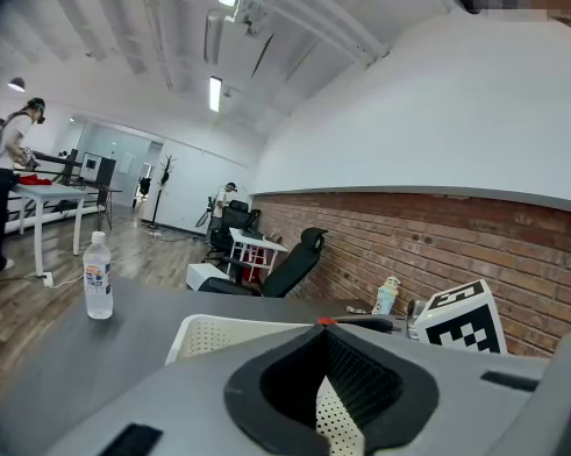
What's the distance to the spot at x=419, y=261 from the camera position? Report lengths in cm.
69.3 cm
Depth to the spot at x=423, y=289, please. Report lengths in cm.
63.2 cm
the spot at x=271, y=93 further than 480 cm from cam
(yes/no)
No
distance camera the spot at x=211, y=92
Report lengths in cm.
277.9 cm
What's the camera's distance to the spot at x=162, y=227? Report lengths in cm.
424.6 cm
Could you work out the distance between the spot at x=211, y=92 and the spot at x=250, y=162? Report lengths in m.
2.146 m
